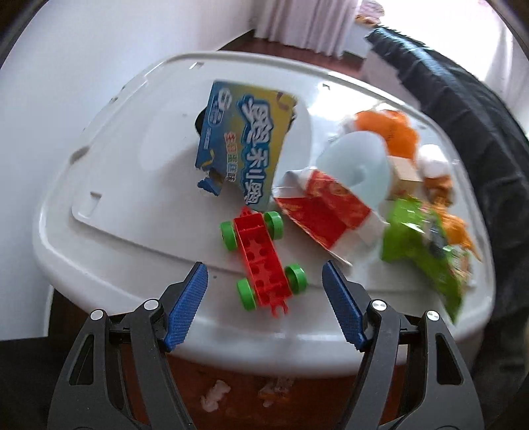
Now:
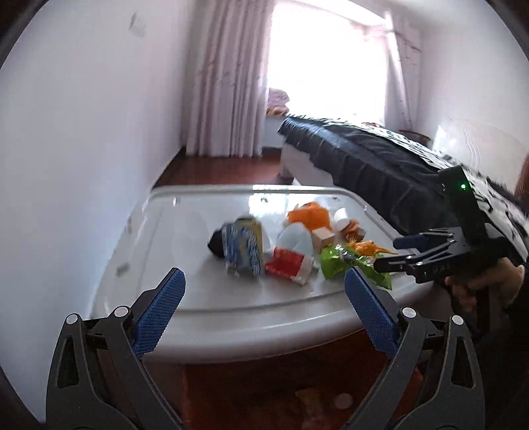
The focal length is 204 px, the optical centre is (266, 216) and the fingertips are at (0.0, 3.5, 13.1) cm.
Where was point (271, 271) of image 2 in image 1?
[290, 217]
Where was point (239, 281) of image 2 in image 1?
[210, 207]
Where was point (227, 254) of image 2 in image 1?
[199, 144]
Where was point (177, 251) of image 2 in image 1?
[153, 136]
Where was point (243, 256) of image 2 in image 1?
[229, 160]
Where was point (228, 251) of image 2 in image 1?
[201, 140]
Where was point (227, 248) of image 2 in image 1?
[201, 134]
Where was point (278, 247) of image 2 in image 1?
[323, 171]
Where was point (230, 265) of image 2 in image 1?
[201, 172]
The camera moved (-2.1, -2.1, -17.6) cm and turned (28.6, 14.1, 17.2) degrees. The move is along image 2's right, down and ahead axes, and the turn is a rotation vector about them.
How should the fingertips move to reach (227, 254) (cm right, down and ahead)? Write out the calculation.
In image 1: (199, 144)
Lens distortion: small
With the camera's turn undone = (199, 144) rotated by (-28.6, -14.1, -17.2) degrees = (134, 279)
Shift in x = 134 − 227 = -93 px
Pixels from centre = 134 − 266 = -132 px
Depth = (focal length × move right − pixels from centre × move ahead) ÷ shift = (204 × (-2.1) − (-132) × (-17.6)) ÷ (-93) = (-428.4 − 2323.2) ÷ (-93) = -2751.6 ÷ (-93) = 29.6 cm
Right of the camera ≈ -5.8 cm
Down from the camera ≈ 5.7 cm
From the fingertips = (right, down, depth) − fingertips = (-5.8, 5.7, 29.6) − (0.0, 3.5, 13.1) = (-5.8, 2.2, 16.5) cm
Between the fingers? no
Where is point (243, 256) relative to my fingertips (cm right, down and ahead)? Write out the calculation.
In image 1: (229, 160)
Lens distortion: small
With the camera's turn undone = (229, 160) rotated by (-28.6, -14.1, -17.2) degrees = (172, 286)
Shift in x = 172 − 243 = -71 px
Pixels from centre = 172 − 266 = -94 px
Depth = (focal length × move right − pixels from centre × move ahead) ÷ shift = (204 × (-2.1) − (-94) × (-17.6)) ÷ (-71) = (-428.4 − 1654.4) ÷ (-71) = -2082.8 ÷ (-71) = 29.3 cm
Right of the camera ≈ -3.4 cm
Down from the camera ≈ 6.0 cm
From the fingertips = (right, down, depth) − fingertips = (-3.4, 6.0, 29.3) − (0.0, 3.5, 13.1) = (-3.4, 2.5, 16.2) cm
Between the fingers? no
